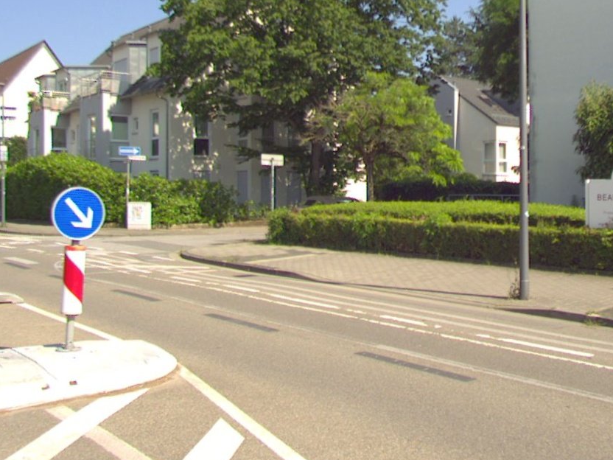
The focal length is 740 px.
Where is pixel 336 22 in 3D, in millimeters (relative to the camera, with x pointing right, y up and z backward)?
(1147, 7505, -27046)

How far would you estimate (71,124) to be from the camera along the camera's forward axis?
46782mm

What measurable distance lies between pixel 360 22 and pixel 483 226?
16.5 meters

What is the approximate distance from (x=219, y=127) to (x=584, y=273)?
27631 millimetres

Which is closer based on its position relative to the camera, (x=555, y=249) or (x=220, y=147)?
(x=555, y=249)

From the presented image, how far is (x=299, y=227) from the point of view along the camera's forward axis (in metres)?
19.4

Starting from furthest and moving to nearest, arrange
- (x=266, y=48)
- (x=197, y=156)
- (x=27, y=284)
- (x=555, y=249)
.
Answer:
(x=197, y=156) → (x=266, y=48) → (x=555, y=249) → (x=27, y=284)

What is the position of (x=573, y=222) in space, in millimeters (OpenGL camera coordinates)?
(4732, 117, -12577)

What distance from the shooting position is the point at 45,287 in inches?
434

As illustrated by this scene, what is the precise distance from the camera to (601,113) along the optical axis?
16.1 meters

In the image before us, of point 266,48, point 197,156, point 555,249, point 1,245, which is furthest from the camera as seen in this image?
point 197,156

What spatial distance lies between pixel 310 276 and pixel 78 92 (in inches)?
1481

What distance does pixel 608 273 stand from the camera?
11325 millimetres

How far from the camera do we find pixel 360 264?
1419 centimetres

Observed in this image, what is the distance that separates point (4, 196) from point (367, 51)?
19798 mm

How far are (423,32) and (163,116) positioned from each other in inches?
515

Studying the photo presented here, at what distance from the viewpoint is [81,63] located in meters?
47.6

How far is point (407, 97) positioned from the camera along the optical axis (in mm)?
20975

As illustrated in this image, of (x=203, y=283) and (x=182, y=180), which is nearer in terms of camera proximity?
(x=203, y=283)

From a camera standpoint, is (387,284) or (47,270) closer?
(387,284)

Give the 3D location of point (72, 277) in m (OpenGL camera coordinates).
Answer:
(-3.71, -0.72, -12.51)

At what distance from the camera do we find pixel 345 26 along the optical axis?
27161mm

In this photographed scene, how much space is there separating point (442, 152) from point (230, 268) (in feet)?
29.0
